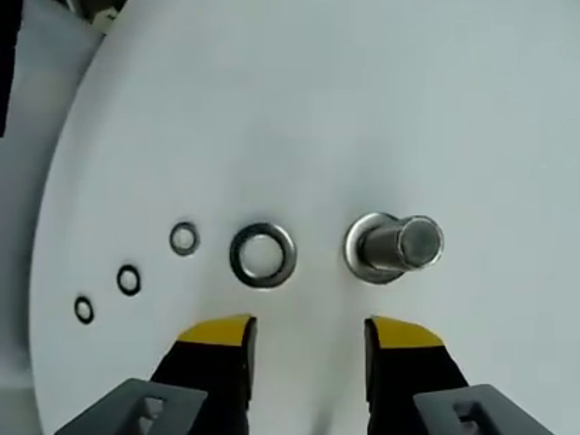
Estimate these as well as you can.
[request] Check whether the point at [151, 46] lies at a greater depth than the point at [414, 233]. Reply YES or NO.
[reply] YES
[request] The point at [458, 313] is how far from the camera? Roughly is fine.
[reply] ~6 inches
[request] If you stretched a string from the point at [151, 46] straight to the point at [414, 233], how long would it be? Roughly is fine.
[reply] ~8 inches
[request] From this vantage point, how far off is the point at [183, 243]? Roughly is fine.
[reply] ~6 inches
[request] How far off is the point at [555, 226] from the point at [183, 243]? Roughly is fine.
[reply] ~10 inches
[request] how far between the point at [194, 111] and the point at [346, 258]
Roughly is fine.
[reply] ~5 inches
[request] depth from camera for the point at [555, 226]
Roughly is fine.
[reply] ~6 inches
